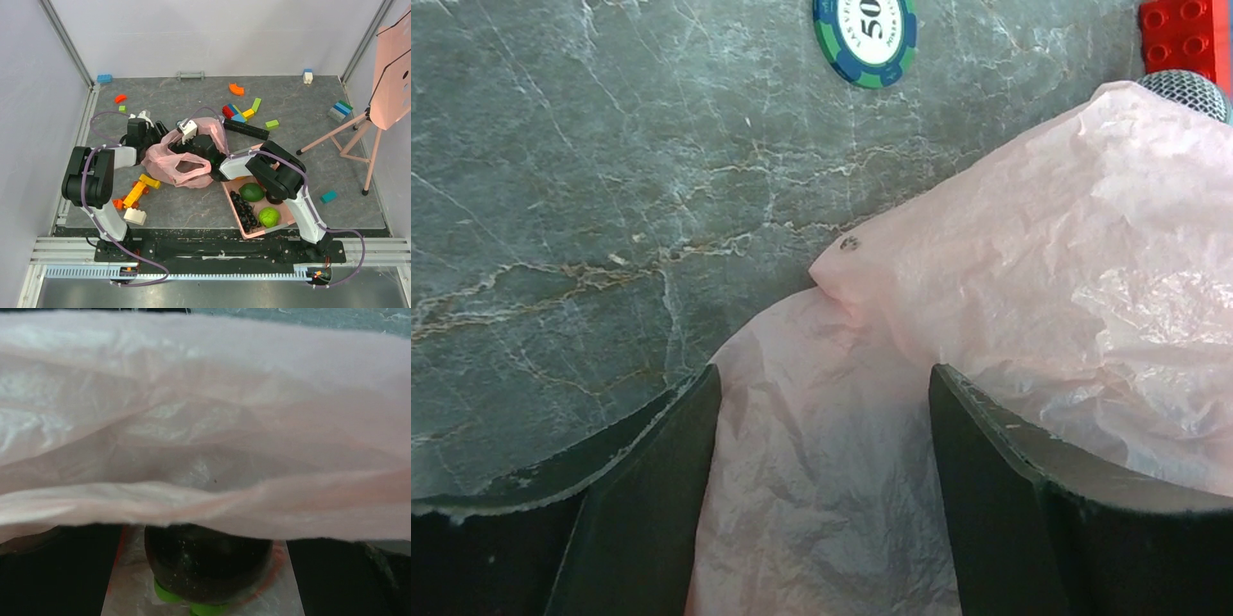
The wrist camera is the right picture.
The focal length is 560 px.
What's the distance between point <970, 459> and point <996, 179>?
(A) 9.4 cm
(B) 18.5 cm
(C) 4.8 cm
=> A
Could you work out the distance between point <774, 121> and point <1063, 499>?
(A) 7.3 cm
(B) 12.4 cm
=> B
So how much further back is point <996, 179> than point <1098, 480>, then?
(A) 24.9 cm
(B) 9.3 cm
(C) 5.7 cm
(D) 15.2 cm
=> B
